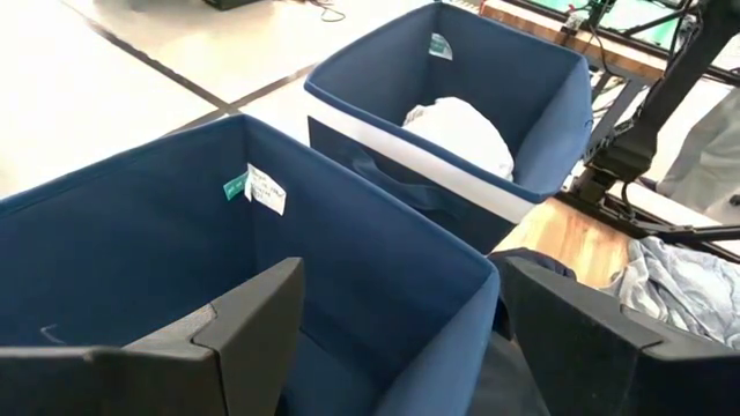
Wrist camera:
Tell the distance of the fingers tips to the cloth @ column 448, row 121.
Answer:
about 0.449 m
